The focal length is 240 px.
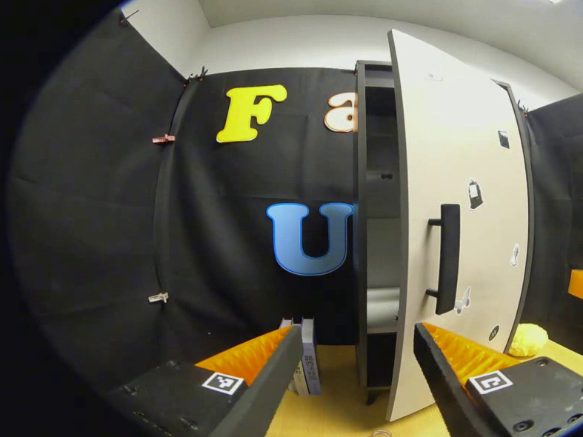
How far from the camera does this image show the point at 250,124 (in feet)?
2.917

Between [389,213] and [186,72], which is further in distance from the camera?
[186,72]

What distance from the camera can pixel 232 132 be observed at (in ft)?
2.921

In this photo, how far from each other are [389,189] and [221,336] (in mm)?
971

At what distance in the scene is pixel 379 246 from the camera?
659 millimetres

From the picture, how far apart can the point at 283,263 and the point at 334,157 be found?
1.589 feet

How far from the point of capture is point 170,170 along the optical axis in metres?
0.885

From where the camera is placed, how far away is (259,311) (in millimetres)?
887

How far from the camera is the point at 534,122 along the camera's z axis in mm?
654

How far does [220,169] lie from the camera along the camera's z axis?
0.895 metres

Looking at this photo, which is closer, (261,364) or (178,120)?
(261,364)

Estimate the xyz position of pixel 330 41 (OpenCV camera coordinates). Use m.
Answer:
(0.112, -1.000, 0.868)

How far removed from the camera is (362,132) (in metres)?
0.385

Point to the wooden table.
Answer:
[330,419]

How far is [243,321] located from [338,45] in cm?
149.2

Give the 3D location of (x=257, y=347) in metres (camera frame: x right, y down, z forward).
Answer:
(-0.025, 0.084, 0.120)

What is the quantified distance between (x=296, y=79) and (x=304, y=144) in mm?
366

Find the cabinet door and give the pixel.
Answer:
(466, 168)

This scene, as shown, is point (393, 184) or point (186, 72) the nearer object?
point (393, 184)
